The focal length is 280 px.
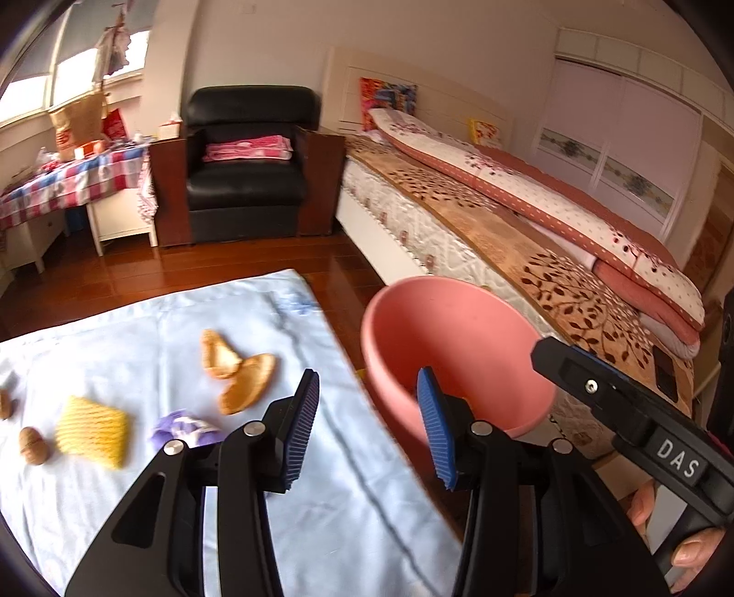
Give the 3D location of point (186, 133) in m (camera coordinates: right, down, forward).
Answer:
(-0.819, -0.763, 0.906)

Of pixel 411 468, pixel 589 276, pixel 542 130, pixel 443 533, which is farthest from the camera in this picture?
pixel 542 130

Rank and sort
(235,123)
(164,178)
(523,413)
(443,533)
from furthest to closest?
(235,123), (164,178), (523,413), (443,533)

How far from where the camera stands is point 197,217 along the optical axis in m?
1.085

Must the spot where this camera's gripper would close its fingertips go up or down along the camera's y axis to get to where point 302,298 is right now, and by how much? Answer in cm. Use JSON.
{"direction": "up", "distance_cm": 4.0}

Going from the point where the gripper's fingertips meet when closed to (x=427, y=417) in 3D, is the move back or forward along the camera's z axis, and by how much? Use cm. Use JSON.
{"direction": "back", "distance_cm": 3.1}

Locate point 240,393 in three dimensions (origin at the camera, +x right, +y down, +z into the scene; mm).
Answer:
(-106, 74, 208)

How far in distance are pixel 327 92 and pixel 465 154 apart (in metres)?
1.091

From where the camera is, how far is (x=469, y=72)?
1.612 m

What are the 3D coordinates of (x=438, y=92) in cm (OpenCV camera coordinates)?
(51.9, -155.1, 161.6)

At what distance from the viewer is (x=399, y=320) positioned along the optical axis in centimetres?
35.4

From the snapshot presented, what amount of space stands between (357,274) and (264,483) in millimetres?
1220

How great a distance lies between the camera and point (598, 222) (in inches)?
21.10

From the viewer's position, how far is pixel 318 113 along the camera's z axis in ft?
4.906

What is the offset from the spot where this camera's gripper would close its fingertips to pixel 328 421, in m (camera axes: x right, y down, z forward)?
(-0.032, 0.061, 0.084)

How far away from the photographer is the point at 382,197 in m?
1.000

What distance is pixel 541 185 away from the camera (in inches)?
28.35

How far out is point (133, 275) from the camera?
95.1cm

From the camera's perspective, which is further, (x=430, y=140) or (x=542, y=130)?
(x=542, y=130)

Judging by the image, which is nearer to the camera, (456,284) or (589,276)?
(456,284)

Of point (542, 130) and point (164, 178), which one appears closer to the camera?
point (164, 178)

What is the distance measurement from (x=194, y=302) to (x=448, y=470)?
0.292 metres

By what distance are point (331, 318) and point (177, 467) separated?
38.57 inches

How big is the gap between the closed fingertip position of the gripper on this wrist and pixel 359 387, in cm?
11.6

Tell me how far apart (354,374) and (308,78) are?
1948 millimetres

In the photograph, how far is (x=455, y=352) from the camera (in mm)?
414

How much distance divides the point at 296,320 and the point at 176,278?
1.043 m
